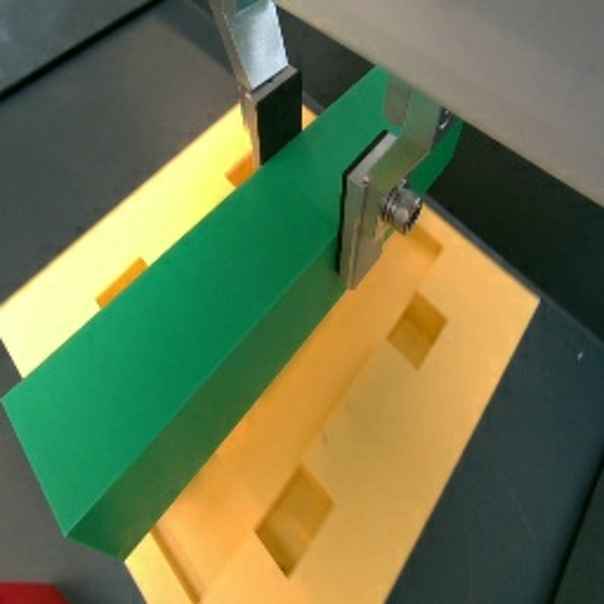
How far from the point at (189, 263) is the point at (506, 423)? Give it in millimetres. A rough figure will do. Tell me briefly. I get 228 mm.
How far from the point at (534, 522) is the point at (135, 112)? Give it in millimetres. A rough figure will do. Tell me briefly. I get 411 mm.
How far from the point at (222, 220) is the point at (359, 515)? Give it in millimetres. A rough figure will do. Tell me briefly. I get 120 mm.
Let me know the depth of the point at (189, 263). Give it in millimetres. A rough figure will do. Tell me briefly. Roughly 118 mm.
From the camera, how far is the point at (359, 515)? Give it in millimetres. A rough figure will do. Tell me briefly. The depth is 172 mm.
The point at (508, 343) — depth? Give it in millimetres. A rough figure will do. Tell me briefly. Around 208 mm.
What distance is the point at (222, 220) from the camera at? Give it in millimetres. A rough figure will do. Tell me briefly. It's about 126 mm away.
